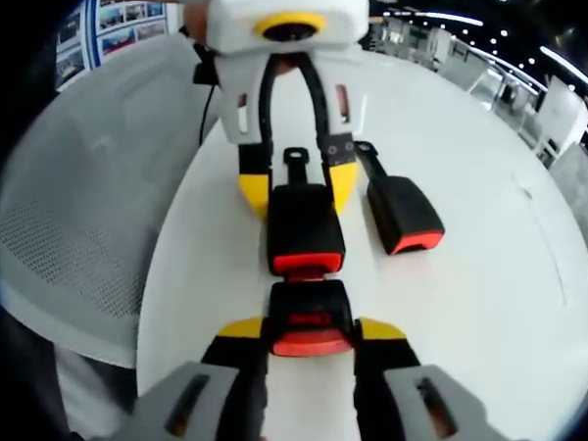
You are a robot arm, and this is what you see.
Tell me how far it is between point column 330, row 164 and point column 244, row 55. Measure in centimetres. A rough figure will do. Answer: The distance separating point column 330, row 164 and point column 244, row 55 is roughly 9 cm.
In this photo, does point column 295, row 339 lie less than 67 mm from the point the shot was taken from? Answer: no
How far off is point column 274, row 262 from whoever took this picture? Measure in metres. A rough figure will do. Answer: From the lens, point column 274, row 262 is about 0.13 m away.
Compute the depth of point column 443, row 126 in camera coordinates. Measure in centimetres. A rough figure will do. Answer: Seen from the camera, point column 443, row 126 lies at a depth of 31 cm.
